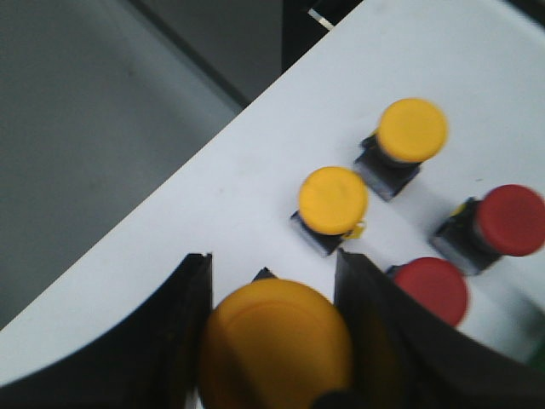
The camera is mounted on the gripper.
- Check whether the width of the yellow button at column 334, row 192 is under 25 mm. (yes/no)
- no
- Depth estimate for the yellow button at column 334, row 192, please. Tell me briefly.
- The z-distance from the camera to the yellow button at column 334, row 192 is 224 mm.
